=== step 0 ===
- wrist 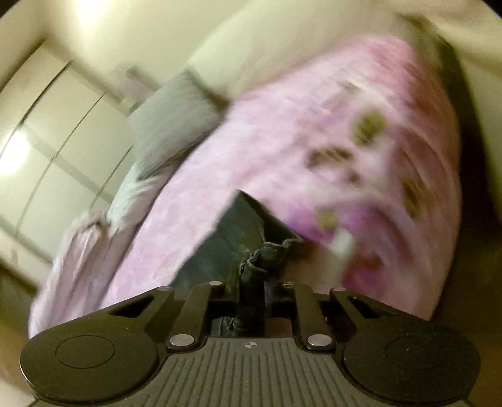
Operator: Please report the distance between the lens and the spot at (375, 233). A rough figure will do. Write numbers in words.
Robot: Twenty-one centimetres.
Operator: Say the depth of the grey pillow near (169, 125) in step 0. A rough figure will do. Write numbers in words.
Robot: Eighty-one centimetres.
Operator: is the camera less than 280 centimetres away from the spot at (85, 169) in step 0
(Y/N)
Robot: Y.
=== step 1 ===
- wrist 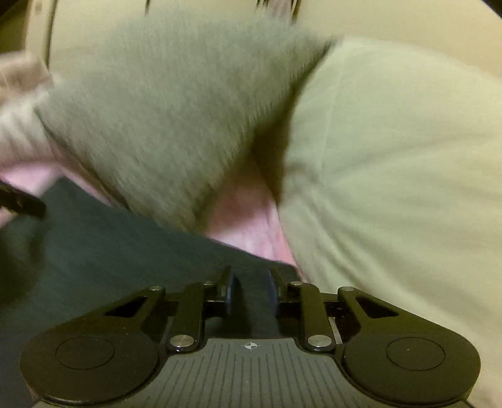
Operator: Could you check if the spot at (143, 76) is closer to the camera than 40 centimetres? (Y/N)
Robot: Y.
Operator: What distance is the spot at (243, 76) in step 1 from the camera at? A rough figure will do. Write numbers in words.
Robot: Twenty-three centimetres.
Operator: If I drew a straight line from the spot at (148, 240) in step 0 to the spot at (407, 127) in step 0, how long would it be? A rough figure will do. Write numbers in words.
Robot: Seventy-one centimetres.
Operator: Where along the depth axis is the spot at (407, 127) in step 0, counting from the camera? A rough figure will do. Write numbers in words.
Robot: Twenty-three centimetres.
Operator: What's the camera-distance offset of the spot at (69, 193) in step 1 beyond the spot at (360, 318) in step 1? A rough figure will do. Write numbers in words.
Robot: Fifteen centimetres.
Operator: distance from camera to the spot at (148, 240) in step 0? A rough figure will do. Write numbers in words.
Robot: Sixty-seven centimetres.
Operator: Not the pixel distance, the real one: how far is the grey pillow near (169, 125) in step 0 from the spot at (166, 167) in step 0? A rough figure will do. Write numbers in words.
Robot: Seventeen centimetres.
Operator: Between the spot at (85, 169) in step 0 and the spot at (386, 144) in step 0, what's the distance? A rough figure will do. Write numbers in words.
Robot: Two hundred forty-one centimetres.
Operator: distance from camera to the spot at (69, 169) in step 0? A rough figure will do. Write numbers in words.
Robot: One hundred seventy-nine centimetres.
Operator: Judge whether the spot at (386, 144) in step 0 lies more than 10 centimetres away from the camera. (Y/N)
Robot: Y.
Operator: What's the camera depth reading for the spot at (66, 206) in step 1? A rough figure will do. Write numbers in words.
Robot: Twenty centimetres.
